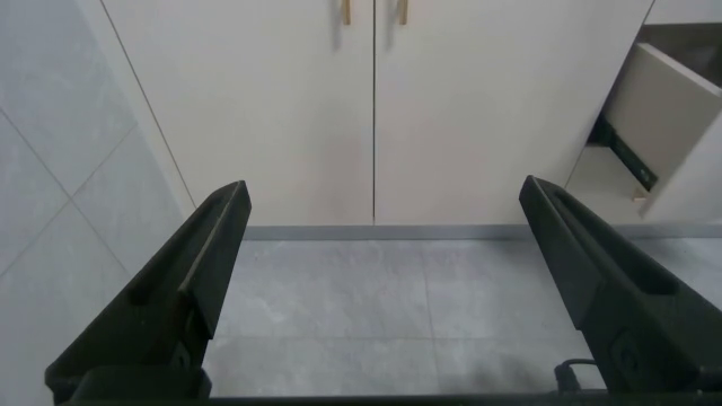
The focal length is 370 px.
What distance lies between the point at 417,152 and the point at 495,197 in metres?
0.224

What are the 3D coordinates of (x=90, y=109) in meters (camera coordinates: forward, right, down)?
(0.546, -0.401, -0.146)

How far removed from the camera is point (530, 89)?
622 mm

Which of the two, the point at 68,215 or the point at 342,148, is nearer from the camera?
the point at 68,215

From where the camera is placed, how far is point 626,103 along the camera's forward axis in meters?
0.600

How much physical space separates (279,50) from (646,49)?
570 mm

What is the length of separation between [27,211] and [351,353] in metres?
0.595

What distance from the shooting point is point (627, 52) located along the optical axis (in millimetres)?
576

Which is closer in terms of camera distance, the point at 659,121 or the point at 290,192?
the point at 659,121

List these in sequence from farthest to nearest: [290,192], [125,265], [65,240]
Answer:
[290,192]
[125,265]
[65,240]

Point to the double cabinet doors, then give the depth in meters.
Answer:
(372, 102), 0.640 meters

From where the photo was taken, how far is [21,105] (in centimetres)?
43.3

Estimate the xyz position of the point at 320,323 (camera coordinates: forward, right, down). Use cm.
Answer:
(82.8, -8.4, 26.2)

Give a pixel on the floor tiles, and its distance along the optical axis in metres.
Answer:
[372,305], 0.857 metres

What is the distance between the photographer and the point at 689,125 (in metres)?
0.491

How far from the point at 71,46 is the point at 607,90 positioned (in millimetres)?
838

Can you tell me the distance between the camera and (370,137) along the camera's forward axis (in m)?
0.692

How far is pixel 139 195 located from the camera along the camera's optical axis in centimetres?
66.5

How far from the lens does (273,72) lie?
1.975ft
